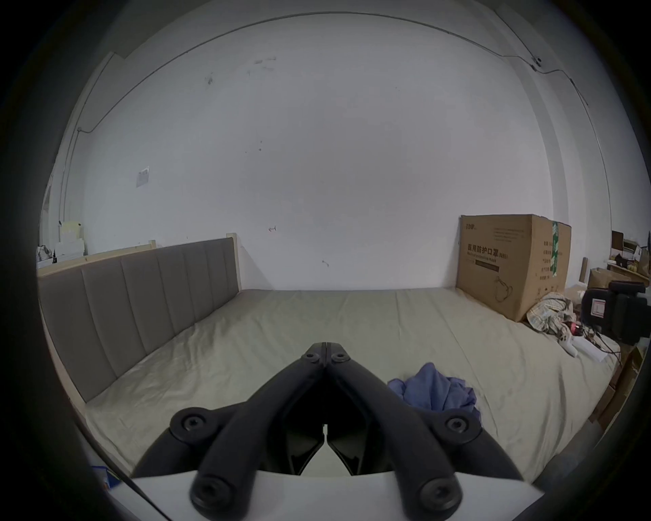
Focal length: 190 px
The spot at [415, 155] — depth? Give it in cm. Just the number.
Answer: 101.3
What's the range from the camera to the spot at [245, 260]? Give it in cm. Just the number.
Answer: 119.9
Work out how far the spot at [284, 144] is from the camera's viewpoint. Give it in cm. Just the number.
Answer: 105.3
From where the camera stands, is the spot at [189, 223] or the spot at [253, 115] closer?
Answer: spot at [253, 115]
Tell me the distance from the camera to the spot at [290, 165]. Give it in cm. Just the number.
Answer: 107.9
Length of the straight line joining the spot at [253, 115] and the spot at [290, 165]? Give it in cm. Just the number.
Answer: 50.4
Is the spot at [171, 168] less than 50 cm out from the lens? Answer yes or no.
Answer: No.
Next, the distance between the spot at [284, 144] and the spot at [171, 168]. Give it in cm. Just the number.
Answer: 99.3
